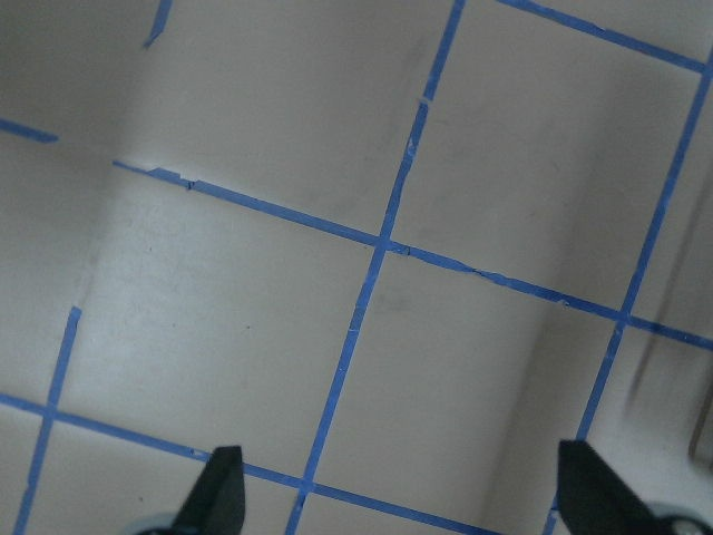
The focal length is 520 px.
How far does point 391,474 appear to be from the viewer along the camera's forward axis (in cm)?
49.1

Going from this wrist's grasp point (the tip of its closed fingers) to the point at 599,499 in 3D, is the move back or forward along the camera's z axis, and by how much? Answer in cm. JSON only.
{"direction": "back", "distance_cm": 4.1}

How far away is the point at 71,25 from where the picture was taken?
45.0cm

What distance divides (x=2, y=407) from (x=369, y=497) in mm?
351

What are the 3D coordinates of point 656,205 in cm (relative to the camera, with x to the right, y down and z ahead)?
(27.5, -5.7, 47.7)

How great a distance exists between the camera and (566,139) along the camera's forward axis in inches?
18.48

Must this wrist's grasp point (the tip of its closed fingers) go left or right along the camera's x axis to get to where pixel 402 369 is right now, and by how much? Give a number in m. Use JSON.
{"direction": "right", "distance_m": 0.029}

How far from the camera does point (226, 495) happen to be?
0.128m

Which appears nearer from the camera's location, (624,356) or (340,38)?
(340,38)

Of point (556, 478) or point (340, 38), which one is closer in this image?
point (340, 38)

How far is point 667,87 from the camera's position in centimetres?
46.8

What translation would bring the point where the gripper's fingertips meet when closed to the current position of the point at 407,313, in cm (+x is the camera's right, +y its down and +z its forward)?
(3.3, -1.5, 31.9)

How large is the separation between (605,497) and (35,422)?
20.31 inches

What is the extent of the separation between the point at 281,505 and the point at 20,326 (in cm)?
29.2

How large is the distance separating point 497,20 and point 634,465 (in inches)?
17.14

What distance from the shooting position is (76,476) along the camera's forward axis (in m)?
0.484

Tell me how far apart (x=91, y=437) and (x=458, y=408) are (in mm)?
343

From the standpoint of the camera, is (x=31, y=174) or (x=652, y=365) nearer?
(x=31, y=174)

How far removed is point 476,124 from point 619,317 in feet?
0.736

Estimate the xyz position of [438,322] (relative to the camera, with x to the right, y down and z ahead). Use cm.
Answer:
(7.4, 5.1, 48.0)

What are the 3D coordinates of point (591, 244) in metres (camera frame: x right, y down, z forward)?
(0.214, -0.021, 0.478)

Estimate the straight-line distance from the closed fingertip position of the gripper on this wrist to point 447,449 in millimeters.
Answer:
357

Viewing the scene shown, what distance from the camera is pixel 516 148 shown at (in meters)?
0.469

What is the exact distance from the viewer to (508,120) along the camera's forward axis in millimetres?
467

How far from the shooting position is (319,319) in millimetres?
477
